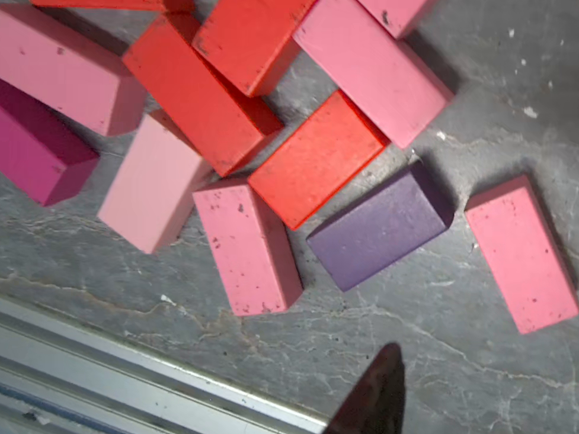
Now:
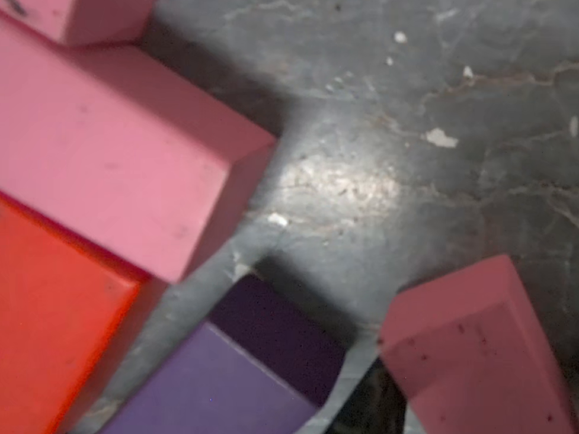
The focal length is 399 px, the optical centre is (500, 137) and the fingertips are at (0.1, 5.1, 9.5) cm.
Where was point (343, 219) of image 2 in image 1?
[473, 142]
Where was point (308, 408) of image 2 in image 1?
[439, 226]
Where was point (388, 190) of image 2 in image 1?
[499, 132]
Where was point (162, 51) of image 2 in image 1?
[414, 46]
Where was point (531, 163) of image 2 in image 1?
[570, 133]
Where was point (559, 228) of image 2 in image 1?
[577, 168]
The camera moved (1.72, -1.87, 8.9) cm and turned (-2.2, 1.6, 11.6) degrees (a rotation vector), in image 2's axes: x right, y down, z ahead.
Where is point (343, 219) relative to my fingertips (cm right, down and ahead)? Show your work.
Match in image 1: (473, 142)
Lens distortion: small
Corrected for the turn = (473, 142) rotated by (2.2, -1.6, -11.6) degrees = (462, 133)
Shift in x = 462 - 343 = 119 px
Pixels from centre = 462 - 500 = -38 px
Depth = (focal length × move right - pixels from centre × move ahead) / shift = (399 × 1.72 - (-38) × 8.9) / 119 = (686.28 - (-338.2)) / 119 = 1024.48 / 119 = 8.6 cm
Right of the camera ≈ -3.4 cm
Down from the camera ≈ 1.6 cm
Offset = (right, down, depth) - fingertips = (-3.4, 1.6, 8.6) - (0.1, 5.1, 9.5) = (-3.5, -3.5, -0.9) cm
Would the fingertips close on that exact spot? no
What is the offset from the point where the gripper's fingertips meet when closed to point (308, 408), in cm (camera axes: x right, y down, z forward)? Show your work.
Match in image 1: (439, 226)
Lens distortion: small
Corrected for the turn = (439, 226) rotated by (2.2, -1.6, -11.6) degrees = (446, 222)
Shift in y = 222 - 408 = -186 px
Pixels from centre = 222 - 137 = 85 px
Depth = (focal length × move down - pixels from centre × move ahead) / shift = (399 × (-1.87) - 85 × 8.9) / (-186) = (-746.13 - 756.5) / (-186) = -1502.63 / (-186) = 8.1 cm
Right of the camera ≈ -3.9 cm
Down from the camera ≈ 5.1 cm
Offset = (right, down, depth) - fingertips = (-3.9, 5.1, 8.1) - (0.1, 5.1, 9.5) = (-4.0, 0.0, -1.4) cm
Would the fingertips close on that exact spot? maybe
